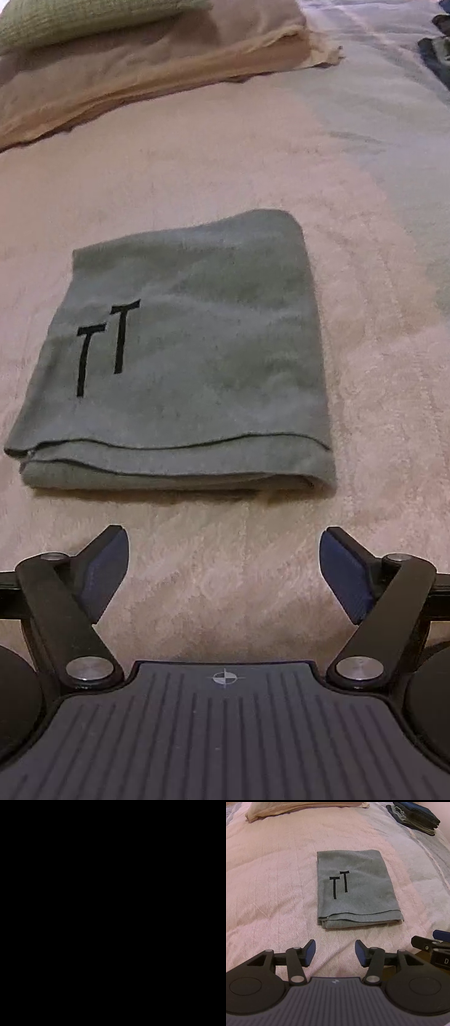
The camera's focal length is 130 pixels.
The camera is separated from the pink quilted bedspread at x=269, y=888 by 35 centimetres.
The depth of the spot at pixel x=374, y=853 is 41 centimetres.
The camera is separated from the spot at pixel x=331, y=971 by 28 centimetres.
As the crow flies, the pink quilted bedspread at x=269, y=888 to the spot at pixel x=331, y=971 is 30 centimetres.
